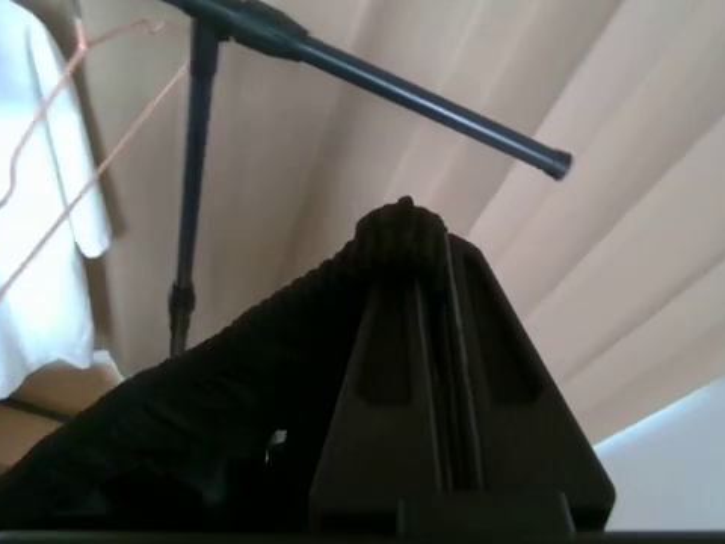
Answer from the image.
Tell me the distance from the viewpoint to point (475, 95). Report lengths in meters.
Roughly 0.631 meters
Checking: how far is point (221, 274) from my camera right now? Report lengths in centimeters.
Roughly 96.7 centimeters
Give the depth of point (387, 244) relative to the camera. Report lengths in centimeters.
Roughly 10.4 centimeters
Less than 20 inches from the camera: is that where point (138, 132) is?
No
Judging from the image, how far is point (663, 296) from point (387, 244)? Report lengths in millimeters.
Roughly 870 millimeters
